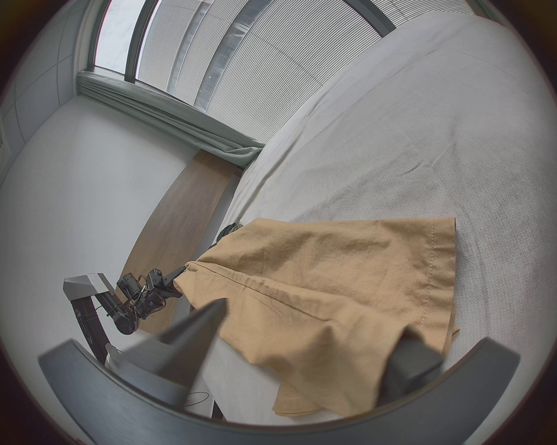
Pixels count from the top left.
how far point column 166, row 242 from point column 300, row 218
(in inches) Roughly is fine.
38
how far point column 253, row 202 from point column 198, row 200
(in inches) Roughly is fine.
27
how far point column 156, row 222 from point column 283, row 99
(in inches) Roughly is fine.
49
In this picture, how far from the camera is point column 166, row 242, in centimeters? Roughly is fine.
83
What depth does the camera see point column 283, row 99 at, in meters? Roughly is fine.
0.91
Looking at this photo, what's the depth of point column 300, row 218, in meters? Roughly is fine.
0.29
